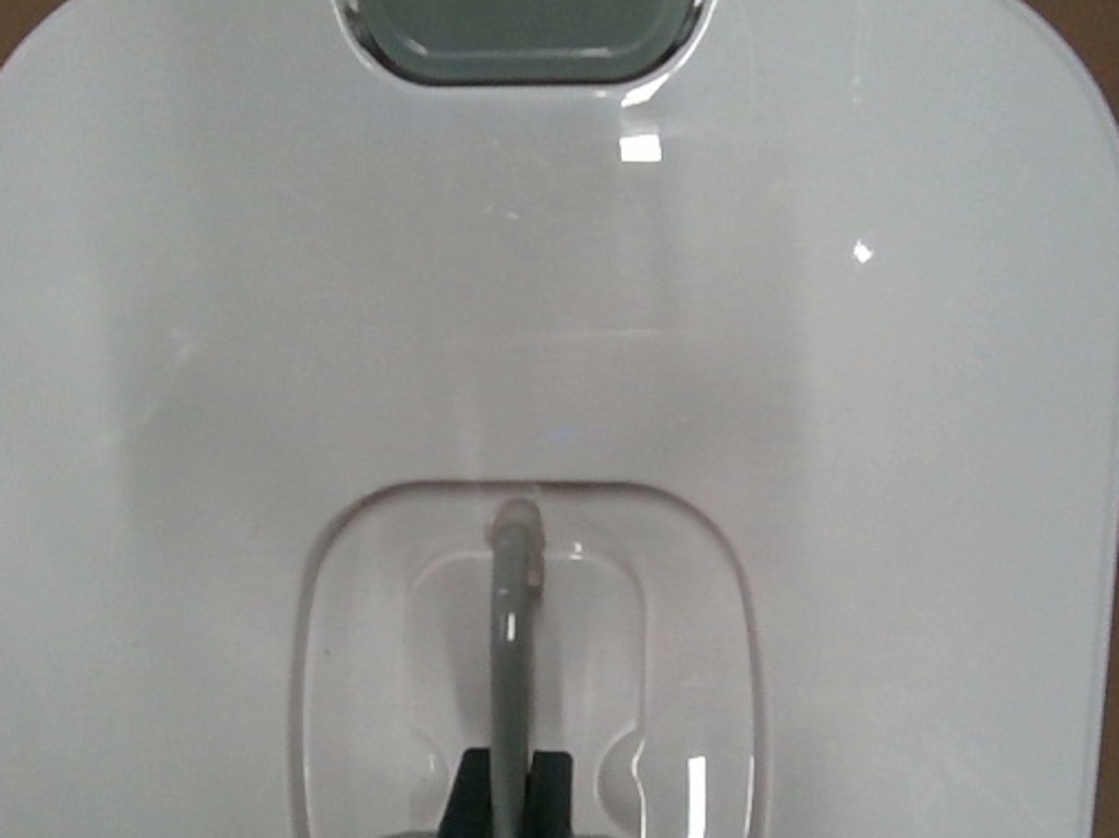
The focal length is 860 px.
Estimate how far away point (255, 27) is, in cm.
15.5
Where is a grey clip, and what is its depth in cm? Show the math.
Location: (525, 25)
Opposite edges: (350, 26), (693, 26)
Apparent span = 693 - 350 = 343 px
True span: about 6.2 cm
Distance from the camera = focal length * true span / apparent span = 860 * 6.2 / 343 = 15.5 cm
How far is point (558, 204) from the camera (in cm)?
15.8
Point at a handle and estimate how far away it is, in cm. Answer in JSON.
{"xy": [511, 611], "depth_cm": 16.4}
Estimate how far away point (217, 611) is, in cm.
17.6
